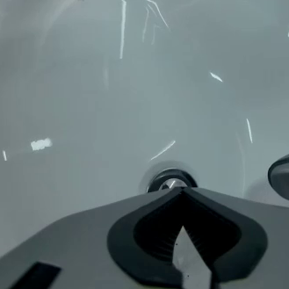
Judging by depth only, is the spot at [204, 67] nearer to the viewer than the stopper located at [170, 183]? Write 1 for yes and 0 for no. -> 0
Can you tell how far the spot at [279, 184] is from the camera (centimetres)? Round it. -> 6 cm.
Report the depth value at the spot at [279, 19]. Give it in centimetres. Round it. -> 10 cm.
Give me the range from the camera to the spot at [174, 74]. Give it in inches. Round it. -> 8 in.
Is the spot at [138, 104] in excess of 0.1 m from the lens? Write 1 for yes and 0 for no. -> 1
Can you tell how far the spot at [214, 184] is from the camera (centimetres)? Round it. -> 16 cm.
